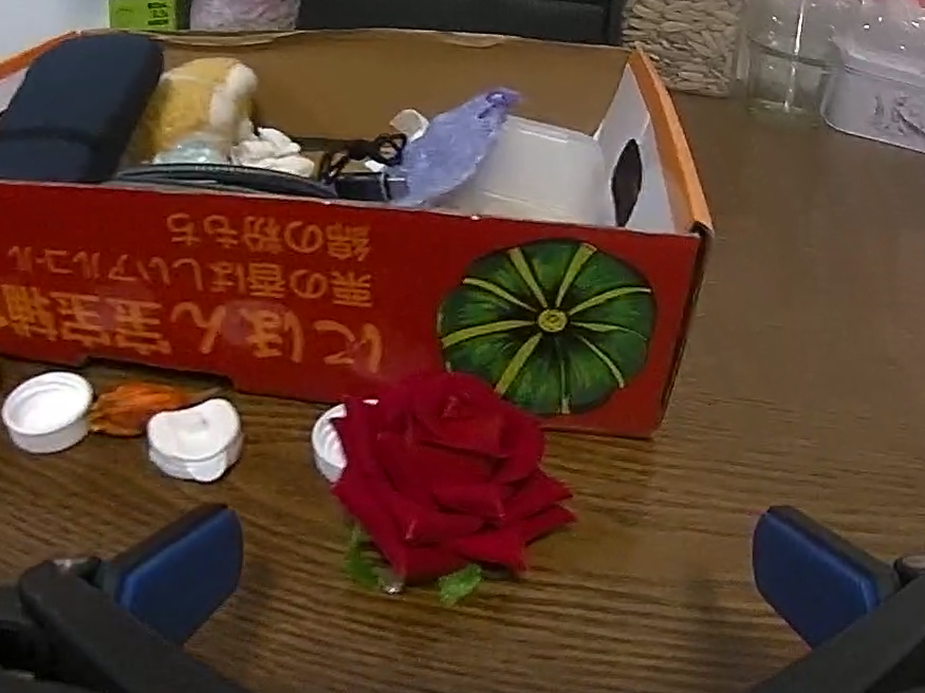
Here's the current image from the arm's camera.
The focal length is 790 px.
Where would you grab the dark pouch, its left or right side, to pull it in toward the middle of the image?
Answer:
Right
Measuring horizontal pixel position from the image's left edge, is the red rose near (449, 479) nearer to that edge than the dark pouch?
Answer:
No
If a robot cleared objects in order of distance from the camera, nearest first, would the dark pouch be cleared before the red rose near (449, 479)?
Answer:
No
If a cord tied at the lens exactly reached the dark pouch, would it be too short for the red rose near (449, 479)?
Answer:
No
